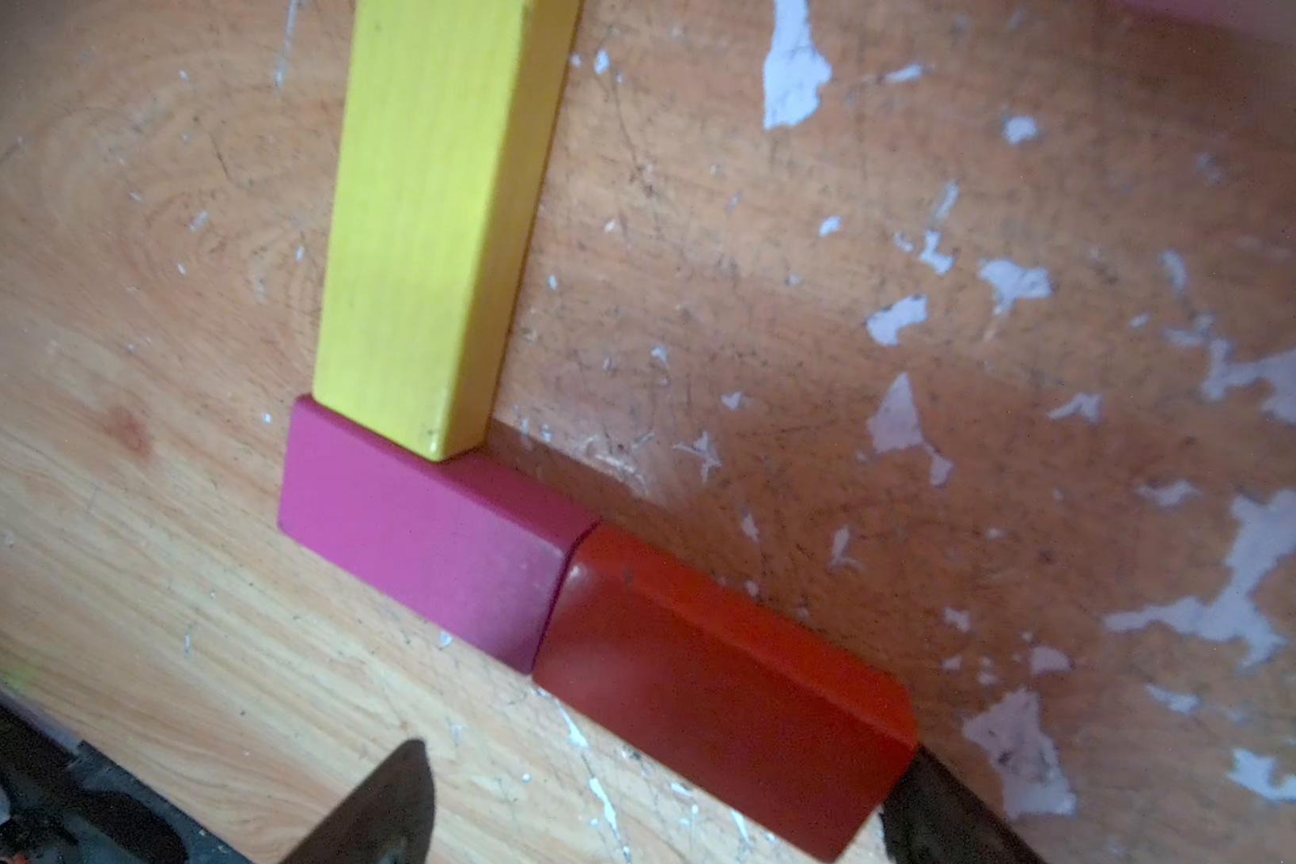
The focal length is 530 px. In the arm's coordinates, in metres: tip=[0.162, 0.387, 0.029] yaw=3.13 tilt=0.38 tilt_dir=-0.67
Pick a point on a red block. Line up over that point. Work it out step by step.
Red block: at (725, 699)
Spot straight below the gripper: (659, 767)
Gap right in the picture ≈ 0.012 m
Gap up in the picture ≈ 0.016 m
Picture right, in the arm's axes = (cos(yaw), sin(yaw)) = (cos(3.13), sin(3.13)) = (-1.000, 0.012)
Picture up, in the arm's axes = (-sin(yaw), cos(yaw)) = (-0.012, -1.000)
Move = gap right * picture right + gap up * picture up = 0.012 * (-1.000, 0.012) + 0.016 * (-0.012, -1.000) = (-0.012, -0.016) m
Target = tip + move = (0.162, 0.387) + (-0.012, -0.016) = (0.150, 0.371) m
Distance to move = sqrt((-0.012)^2 + (-0.016)^2) = 0.02000 m
Lined up to begin with (within 0.02 m)? 0.02000 >= 0.02, so no
